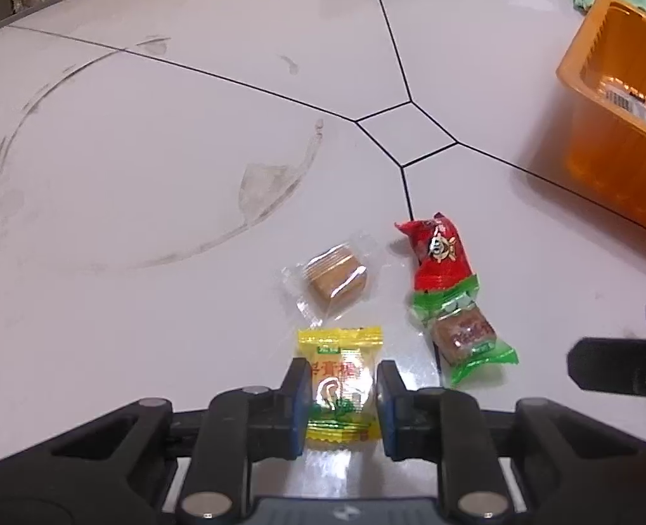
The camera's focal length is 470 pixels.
Q: How much distance separates the camera from pixel column 54, row 208? Use a full sentence.
A: Measured from the camera, pixel column 54, row 208 is 0.232 metres away.
Q: Report the depth difference of pixel column 345, row 160 with respect to pixel column 336, row 381. Use a full sentence.
A: Relative to pixel column 336, row 381, pixel column 345, row 160 is further back by 0.096 metres.
Q: Range to pixel column 289, row 301? Use a full sentence.
A: The depth at pixel column 289, row 301 is 0.208 metres.
